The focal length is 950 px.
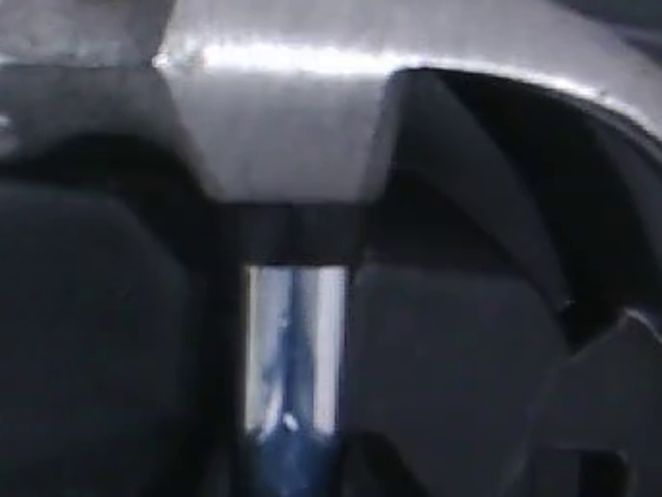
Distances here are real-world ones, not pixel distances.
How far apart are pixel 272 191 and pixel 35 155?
3.2cm

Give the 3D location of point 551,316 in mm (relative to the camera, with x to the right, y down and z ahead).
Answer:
(31, 10, 138)

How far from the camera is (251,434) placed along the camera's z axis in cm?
10.5

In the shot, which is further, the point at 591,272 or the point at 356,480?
the point at 591,272

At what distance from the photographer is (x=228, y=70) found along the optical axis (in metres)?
0.086

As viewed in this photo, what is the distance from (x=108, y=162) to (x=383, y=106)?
0.040 meters

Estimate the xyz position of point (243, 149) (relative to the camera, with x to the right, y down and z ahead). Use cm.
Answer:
(-0.8, -1.0, 9.0)

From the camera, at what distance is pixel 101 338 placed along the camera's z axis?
116mm

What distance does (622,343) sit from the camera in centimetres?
15.0

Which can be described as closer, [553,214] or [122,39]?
[122,39]

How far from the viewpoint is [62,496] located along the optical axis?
0.381ft

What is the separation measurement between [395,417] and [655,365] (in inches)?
1.81

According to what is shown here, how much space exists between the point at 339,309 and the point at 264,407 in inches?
0.54

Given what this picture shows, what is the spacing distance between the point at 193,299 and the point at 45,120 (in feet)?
0.103

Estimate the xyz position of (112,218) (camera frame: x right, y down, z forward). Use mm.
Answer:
(-27, -4, 115)

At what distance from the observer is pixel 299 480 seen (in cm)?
10.5

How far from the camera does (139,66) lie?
8.8cm

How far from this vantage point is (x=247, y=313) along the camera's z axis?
0.341 ft

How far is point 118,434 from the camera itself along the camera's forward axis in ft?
0.386

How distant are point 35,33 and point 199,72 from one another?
0.021m
